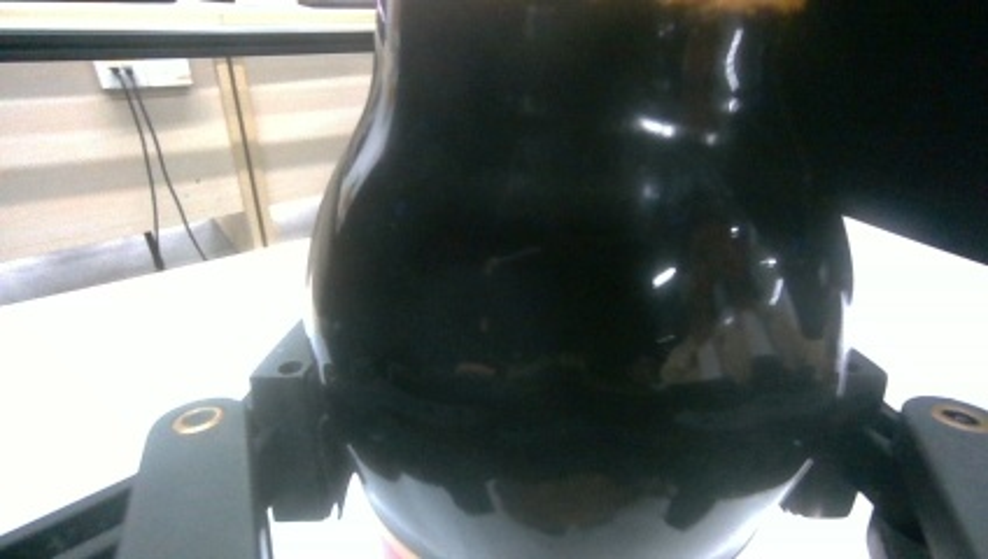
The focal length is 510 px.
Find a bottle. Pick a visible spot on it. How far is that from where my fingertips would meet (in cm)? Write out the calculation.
Where the fingertips would meet: at (537, 313), depth ≈ 11.4 cm
Bottle: at (581, 266), depth ≈ 5.7 cm
Ahead = object depth - fingertip depth = 5.7 - 11.4 = -5.7 cm
Right of the fingertips ≈ 0.0 cm
Down from the fingertips ≈ -0.9 cm
Total distance = √(ahead² + right² + down²) = √((-5.7)² + 0.0² + (-0.9)²) = 5.8 cm
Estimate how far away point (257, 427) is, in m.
0.074
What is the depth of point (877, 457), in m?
0.070
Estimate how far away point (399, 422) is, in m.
0.067
